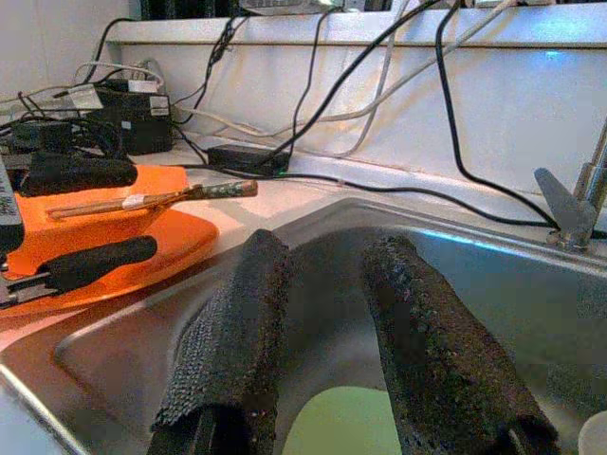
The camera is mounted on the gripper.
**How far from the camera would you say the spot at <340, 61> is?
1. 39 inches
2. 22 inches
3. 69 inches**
2

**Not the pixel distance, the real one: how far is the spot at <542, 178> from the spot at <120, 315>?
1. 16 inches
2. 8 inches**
1

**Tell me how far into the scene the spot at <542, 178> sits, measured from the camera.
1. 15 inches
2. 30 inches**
1

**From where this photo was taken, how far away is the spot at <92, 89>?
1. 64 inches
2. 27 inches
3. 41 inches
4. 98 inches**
2

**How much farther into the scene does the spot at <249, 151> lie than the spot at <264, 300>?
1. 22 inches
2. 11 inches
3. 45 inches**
1

